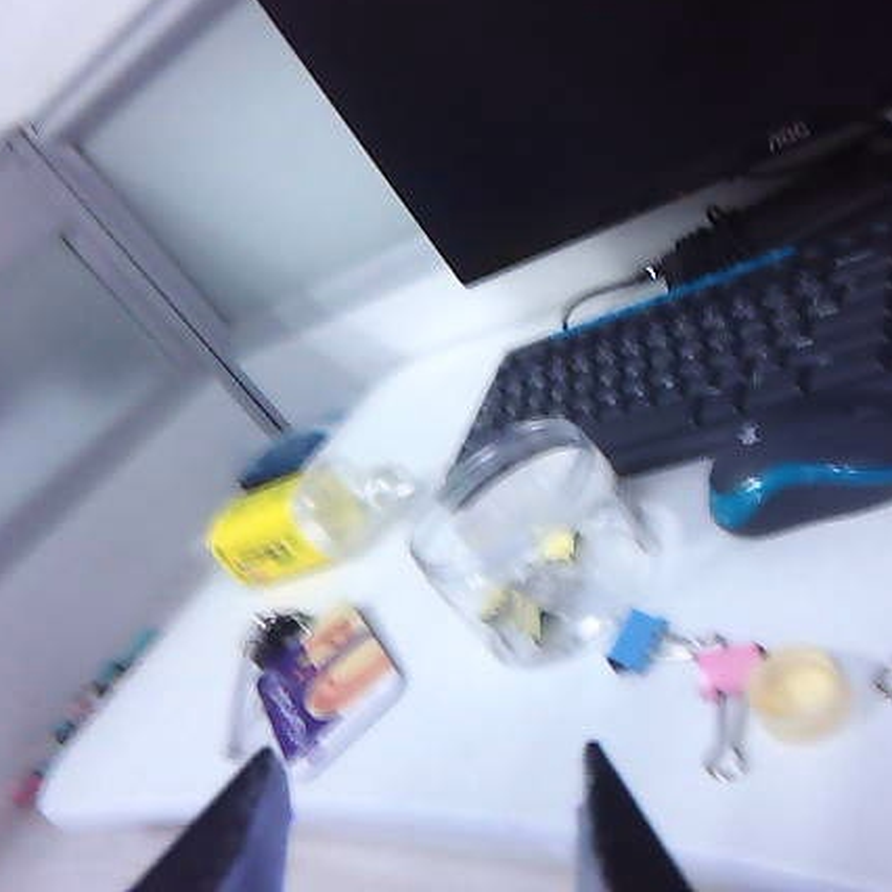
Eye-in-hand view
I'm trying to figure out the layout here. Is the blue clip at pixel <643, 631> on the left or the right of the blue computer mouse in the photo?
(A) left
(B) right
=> A
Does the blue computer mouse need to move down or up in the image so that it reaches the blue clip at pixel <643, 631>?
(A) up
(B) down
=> B
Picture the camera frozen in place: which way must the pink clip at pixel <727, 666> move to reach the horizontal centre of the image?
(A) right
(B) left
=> B
